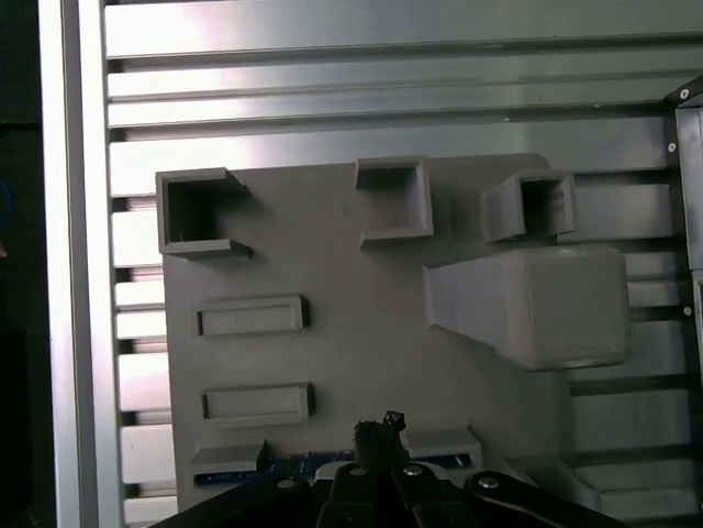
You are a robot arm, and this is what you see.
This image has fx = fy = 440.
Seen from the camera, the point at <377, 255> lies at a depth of 238mm.
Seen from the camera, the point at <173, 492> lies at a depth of 239mm.
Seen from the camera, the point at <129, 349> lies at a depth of 243mm.
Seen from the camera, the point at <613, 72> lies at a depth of 252mm.
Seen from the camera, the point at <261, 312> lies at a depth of 227mm.
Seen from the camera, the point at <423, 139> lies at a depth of 247mm.
